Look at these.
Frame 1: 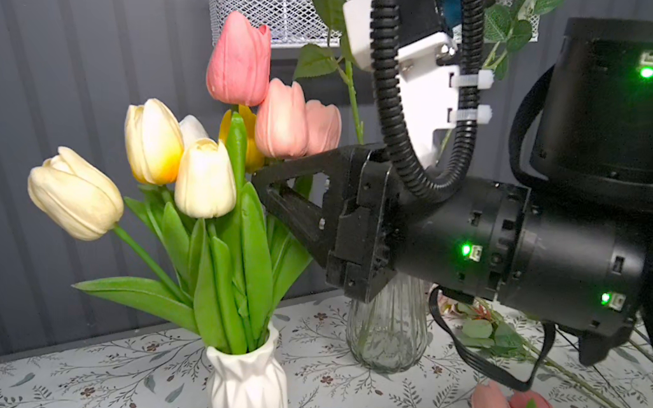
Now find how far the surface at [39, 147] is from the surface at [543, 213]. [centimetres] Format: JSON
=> {"value_cm": 55.1}
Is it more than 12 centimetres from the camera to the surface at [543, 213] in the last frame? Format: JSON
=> {"value": true}
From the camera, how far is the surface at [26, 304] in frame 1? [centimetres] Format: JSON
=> {"value_cm": 56.1}
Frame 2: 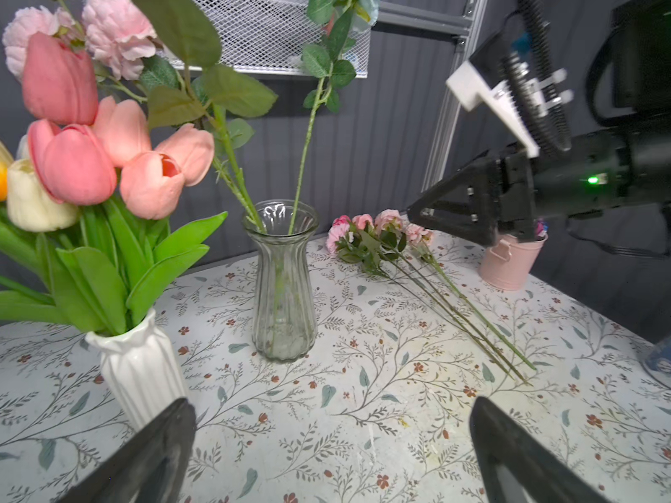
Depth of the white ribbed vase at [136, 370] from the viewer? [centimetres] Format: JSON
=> {"value_cm": 24.7}
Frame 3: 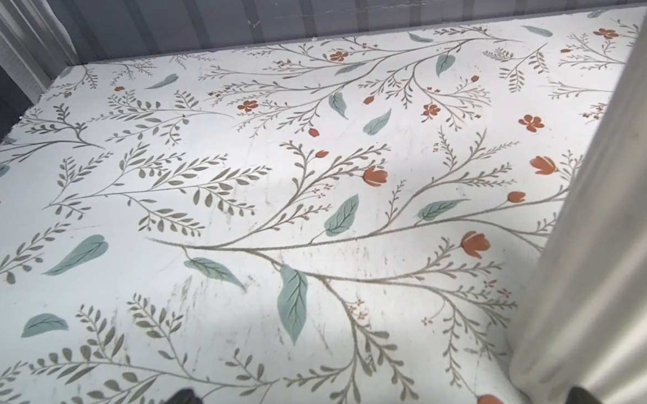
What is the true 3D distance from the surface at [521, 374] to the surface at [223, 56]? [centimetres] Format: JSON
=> {"value_cm": 33.6}
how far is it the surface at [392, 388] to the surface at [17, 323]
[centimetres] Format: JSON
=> {"value_cm": 18.8}
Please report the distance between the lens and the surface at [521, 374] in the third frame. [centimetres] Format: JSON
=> {"value_cm": 13.0}
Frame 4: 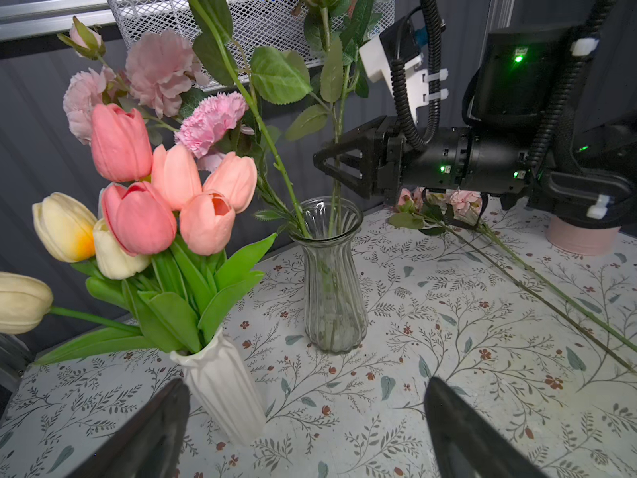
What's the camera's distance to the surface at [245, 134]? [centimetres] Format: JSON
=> {"value_cm": 25.5}
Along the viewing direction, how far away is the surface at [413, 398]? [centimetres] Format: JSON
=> {"value_cm": 36.4}
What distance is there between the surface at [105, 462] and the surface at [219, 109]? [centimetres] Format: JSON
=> {"value_cm": 21.5}
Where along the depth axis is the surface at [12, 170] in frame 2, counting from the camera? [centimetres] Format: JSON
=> {"value_cm": 16.2}
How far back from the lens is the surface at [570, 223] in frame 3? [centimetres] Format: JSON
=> {"value_cm": 8.3}
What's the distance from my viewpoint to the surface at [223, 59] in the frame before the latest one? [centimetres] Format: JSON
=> {"value_cm": 35.2}
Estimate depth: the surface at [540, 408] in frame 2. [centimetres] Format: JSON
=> {"value_cm": 40.4}
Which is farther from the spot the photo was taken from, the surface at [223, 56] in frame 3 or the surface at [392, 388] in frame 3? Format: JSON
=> {"value": "surface at [223, 56] in frame 3"}
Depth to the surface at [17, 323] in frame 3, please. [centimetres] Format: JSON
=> {"value_cm": 20.9}
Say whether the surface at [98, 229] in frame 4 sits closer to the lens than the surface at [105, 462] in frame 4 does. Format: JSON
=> {"value": false}
